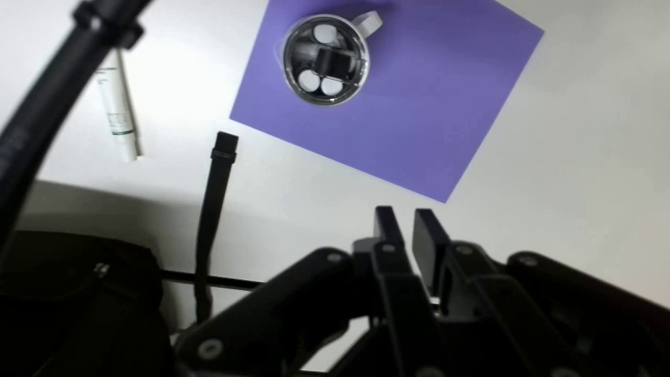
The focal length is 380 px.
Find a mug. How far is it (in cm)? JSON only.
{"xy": [331, 34], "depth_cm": 36.9}
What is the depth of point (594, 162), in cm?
58.1
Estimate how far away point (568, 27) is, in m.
0.49
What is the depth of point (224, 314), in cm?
9.4
